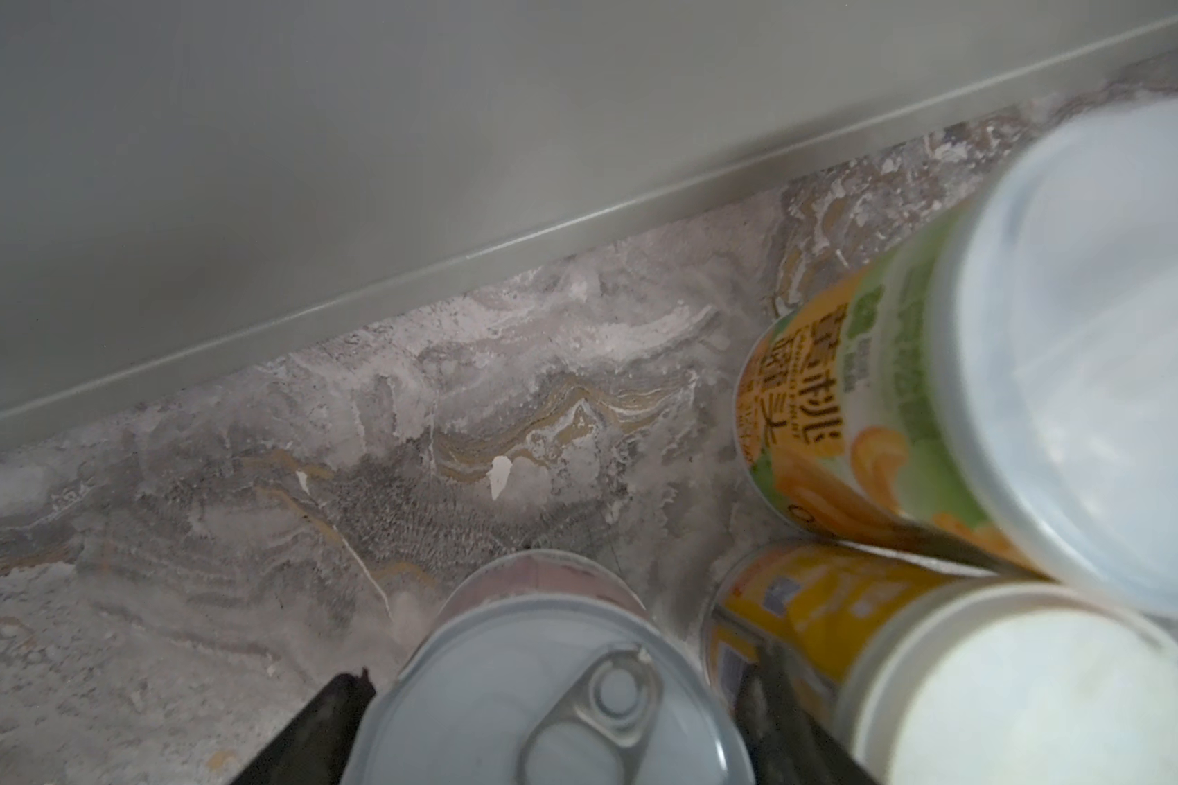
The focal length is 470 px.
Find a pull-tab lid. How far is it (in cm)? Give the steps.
Position in the image: (548, 720)
Edges: (366, 713), (725, 713)
Apparent size = 725 - 366 = 359 px
Actual size ≈ 5.9 cm
Depth = focal length · actual size / apparent size = 470 · 5.9 / 359 = 7.7 cm
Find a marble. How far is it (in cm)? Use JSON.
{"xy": [151, 573], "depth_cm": 14.5}
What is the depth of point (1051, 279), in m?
0.067
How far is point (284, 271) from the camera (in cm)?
11.3
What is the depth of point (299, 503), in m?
0.148
